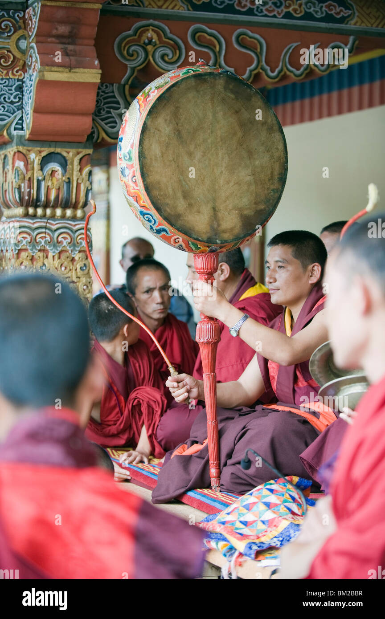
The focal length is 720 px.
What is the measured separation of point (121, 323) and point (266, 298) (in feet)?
2.66

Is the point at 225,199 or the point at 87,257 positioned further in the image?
the point at 87,257

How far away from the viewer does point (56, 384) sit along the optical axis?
3.75 ft

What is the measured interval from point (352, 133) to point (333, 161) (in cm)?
37

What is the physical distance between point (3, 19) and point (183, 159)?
5.28 ft

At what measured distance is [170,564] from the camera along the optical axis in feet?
3.50

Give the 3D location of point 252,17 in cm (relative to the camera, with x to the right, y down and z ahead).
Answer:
(32, -155, 378)

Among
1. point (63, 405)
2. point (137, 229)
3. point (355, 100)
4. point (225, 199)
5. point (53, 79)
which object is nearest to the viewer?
point (63, 405)

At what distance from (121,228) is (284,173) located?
6.77m

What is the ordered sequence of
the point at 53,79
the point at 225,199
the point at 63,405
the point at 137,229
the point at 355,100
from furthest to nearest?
the point at 137,229 > the point at 355,100 > the point at 53,79 > the point at 225,199 > the point at 63,405

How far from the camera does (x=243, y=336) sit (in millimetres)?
2881

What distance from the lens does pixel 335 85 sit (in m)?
6.25

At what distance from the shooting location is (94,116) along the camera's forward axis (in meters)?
3.80

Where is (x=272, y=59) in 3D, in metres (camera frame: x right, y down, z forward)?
(0.43, -1.35, 3.86)

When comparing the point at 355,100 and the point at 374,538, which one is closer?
the point at 374,538

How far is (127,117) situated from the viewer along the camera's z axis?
9.17 feet

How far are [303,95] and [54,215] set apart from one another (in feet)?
11.9

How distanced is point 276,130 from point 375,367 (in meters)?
1.80

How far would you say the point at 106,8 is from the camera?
3.63m

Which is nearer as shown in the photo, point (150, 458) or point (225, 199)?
point (225, 199)

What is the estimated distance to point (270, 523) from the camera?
8.21ft

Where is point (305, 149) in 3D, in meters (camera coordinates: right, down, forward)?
(1.12, -1.59, 7.11)

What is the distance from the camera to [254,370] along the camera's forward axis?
3.36 meters
